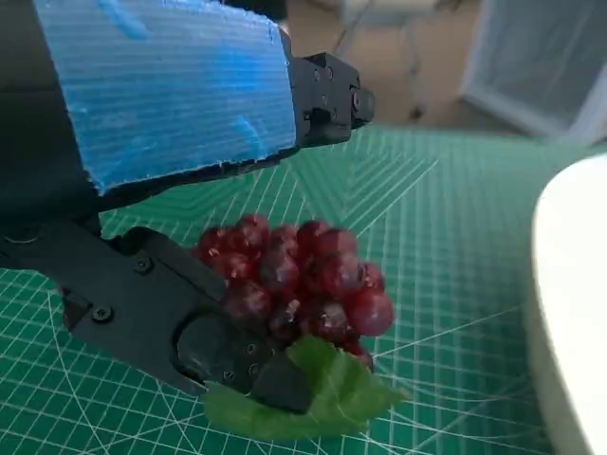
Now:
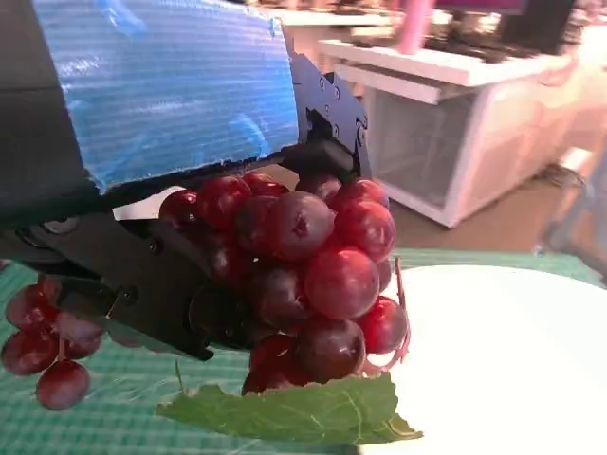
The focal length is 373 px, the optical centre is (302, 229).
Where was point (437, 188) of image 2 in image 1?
[568, 100]
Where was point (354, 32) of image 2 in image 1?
out of view
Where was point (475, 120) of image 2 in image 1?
out of view
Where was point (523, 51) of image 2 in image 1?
out of view
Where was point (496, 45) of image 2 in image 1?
out of view
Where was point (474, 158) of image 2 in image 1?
out of view
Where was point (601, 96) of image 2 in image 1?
out of view
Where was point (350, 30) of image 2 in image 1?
out of view
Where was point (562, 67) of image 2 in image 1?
out of view
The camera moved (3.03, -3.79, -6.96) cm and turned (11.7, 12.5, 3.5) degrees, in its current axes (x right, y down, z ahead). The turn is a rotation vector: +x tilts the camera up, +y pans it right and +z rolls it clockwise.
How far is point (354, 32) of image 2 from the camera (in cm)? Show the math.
Same point in image 1: out of view, so can't triangulate
Depth ≈ 202.8 cm
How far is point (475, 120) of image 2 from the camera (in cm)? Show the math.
Same point in image 1: out of view, so can't triangulate
Depth ≈ 163.9 cm
